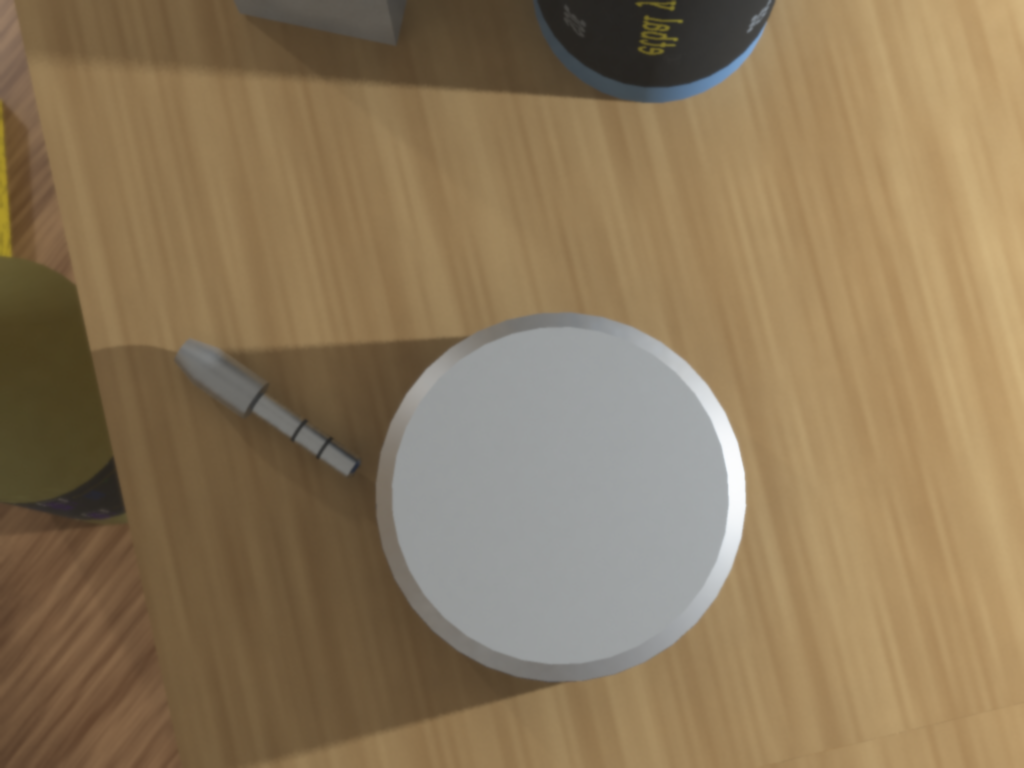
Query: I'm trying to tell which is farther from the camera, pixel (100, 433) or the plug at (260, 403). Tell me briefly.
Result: Looks like pixel (100, 433).
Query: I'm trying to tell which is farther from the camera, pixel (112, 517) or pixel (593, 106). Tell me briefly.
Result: Looks like pixel (112, 517).
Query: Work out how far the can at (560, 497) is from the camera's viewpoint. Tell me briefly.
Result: Maybe 18.3in.
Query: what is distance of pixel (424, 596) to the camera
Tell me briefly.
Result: It's about 18.2in away.
